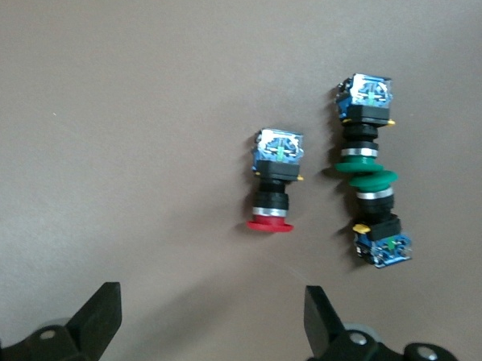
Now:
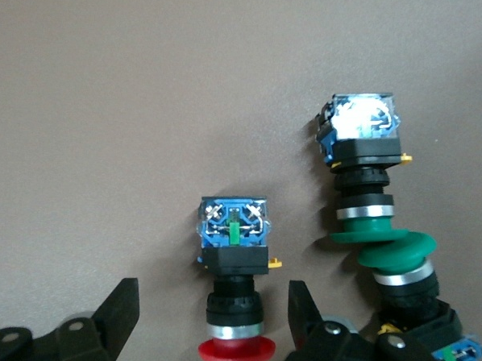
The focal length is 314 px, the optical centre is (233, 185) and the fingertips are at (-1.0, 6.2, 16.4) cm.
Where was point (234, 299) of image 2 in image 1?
[275, 193]
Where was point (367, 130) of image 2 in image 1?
[371, 101]
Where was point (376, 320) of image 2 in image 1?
[351, 223]
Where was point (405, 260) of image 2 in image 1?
[377, 184]
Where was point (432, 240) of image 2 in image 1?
[396, 175]
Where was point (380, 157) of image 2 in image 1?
[376, 119]
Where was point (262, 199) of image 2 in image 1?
[299, 134]
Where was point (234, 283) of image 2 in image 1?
[275, 184]
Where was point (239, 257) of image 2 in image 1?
[282, 168]
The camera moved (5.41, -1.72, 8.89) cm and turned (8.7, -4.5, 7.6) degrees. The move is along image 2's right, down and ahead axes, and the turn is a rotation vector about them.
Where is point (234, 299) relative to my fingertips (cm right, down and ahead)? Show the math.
Match in image 1: (275, 193)
Lens distortion: small
Without the rotation = (275, 193) rotated by (-8.7, 4.5, -7.6) degrees = (305, 234)
Parallax in x = 305 - 234 = 71 px
Pixels from centre = 305 - 233 = 72 px
Depth = (focal length · move right - pixels from centre · move ahead) / parallax = (314 · 5.41 - 72 · 8.89) / 71 = (1698.74 - 640.08) / 71 = 1058.66 / 71 = 14.9 cm
Right of the camera = (x - centre x) · depth / focal length = (234 - 233) · 14.9 / 314 = 0.0 cm
Down from the camera = (y - centre y) · depth / focal length = (299 - 185) · 14.9 / 314 = 5.4 cm
From the fingertips = (right, down, depth) - fingertips = (0.0, 5.4, 14.9) - (-1.0, 6.2, 16.4) = (1.0, -0.8, -1.5) cm
If I closed now, would that point be between the fingertips? yes
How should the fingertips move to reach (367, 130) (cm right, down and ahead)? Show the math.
Match in image 1: (371, 101)
Lens distortion: small
Without the rotation = (371, 101) rotated by (-8.7, 4.5, -7.6) degrees = (387, 129)
Parallax in x = 387 - 367 = 20 px
Pixels from centre = 387 - 233 = 154 px
Depth = (focal length · move right - pixels from centre · move ahead) / parallax = (314 · 5.41 - 154 · 8.89) / 20 = (1698.74 - 1369.06) / 20 = 329.68 / 20 = 16.5 cm
Right of the camera ≈ 7.2 cm
Down from the camera ≈ -2.9 cm
From the fingertips = (right, down, depth) - fingertips = (7.2, -2.9, 16.5) - (-1.0, 6.2, 16.4) = (8.2, -9.1, 0.1) cm
If I closed now, would that point be between the fingertips? no
